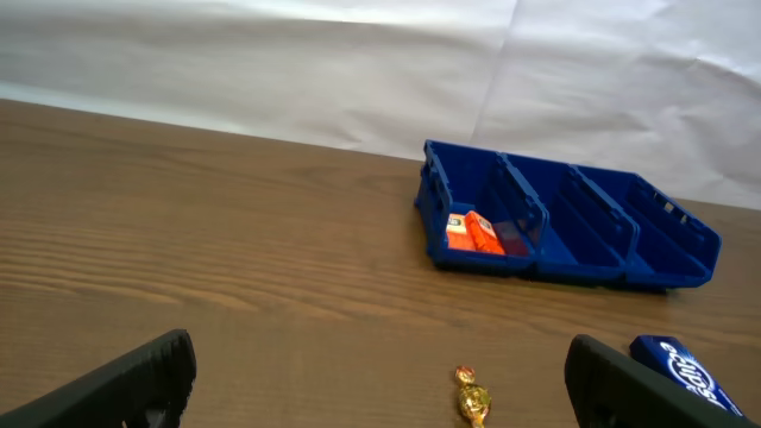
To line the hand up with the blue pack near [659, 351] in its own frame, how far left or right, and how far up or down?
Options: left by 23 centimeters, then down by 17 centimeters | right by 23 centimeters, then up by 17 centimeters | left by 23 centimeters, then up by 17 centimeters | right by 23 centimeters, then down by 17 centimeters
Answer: right by 23 centimeters, then down by 17 centimeters
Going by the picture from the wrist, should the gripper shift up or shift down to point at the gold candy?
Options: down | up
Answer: down
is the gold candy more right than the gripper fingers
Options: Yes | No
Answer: Yes
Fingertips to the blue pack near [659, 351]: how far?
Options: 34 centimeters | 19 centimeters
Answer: 34 centimeters
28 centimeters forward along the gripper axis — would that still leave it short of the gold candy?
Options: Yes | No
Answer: No
